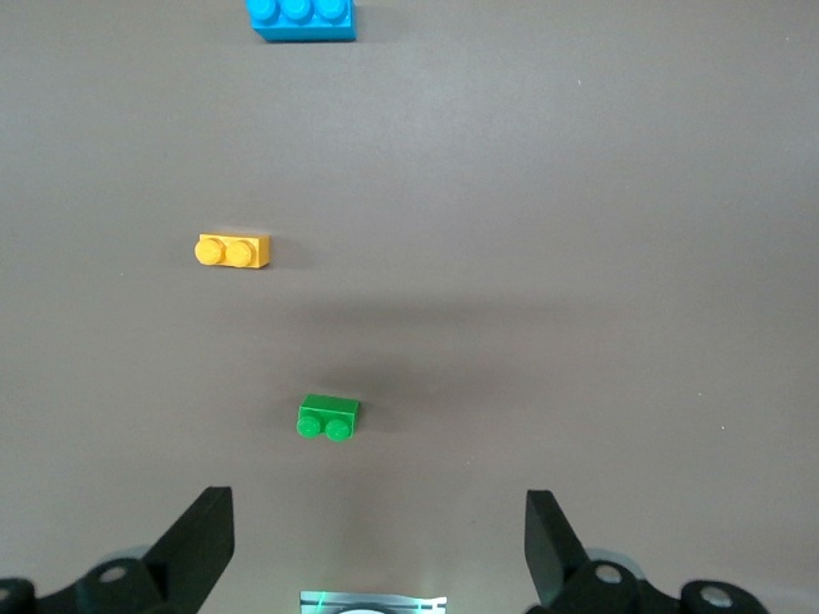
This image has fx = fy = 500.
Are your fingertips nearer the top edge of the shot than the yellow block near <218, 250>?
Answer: No.
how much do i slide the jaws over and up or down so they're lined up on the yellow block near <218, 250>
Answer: 18.8 centimeters left, 9.6 centimeters up.
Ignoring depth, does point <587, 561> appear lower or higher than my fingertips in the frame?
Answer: Lower.
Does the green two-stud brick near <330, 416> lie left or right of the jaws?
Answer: Left.
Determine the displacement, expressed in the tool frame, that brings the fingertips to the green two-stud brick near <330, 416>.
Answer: 8.1 centimeters left, 8.5 centimeters down, 37.4 centimeters forward.
